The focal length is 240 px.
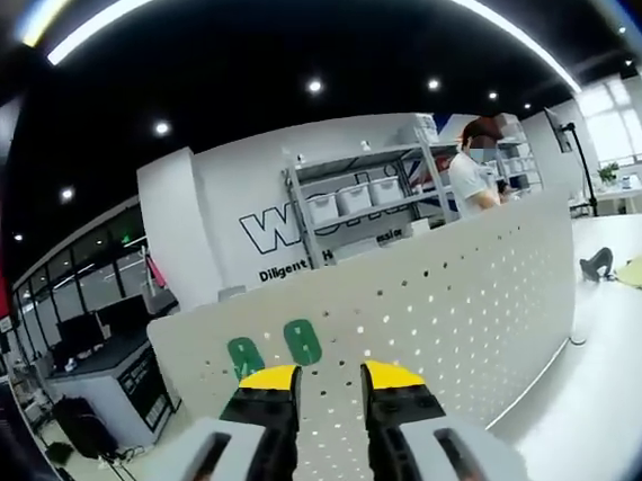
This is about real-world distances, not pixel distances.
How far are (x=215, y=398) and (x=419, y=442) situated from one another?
204mm

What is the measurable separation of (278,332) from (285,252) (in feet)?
7.988

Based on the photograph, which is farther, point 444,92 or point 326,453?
point 444,92

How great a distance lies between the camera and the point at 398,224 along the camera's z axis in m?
2.783

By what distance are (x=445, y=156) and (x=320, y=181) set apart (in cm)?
185.0

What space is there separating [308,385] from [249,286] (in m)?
2.460

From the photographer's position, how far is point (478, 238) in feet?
0.736

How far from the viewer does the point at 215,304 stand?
0.578 ft

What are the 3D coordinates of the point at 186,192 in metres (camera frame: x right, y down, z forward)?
(-1.394, -0.517, 2.155)

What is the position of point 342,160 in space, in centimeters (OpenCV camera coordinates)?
(21.2, -78.5, 223.8)

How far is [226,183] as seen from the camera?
2.522 m

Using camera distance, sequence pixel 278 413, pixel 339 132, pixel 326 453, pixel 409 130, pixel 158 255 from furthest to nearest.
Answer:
1. pixel 339 132
2. pixel 409 130
3. pixel 158 255
4. pixel 326 453
5. pixel 278 413

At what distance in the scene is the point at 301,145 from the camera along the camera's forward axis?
271.0 centimetres

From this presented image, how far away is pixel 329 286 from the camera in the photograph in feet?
0.634

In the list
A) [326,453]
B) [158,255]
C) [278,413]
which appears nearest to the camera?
[278,413]

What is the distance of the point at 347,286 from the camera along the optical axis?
0.196 meters

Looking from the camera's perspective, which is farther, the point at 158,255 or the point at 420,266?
the point at 158,255

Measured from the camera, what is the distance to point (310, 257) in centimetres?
262.6

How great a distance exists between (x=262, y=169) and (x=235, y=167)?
324 mm

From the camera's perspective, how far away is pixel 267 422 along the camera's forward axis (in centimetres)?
6.0

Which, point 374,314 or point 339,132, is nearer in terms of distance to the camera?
point 374,314

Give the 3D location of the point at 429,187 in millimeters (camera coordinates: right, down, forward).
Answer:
(1311, -656, 2628)

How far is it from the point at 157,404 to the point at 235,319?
2.234 metres
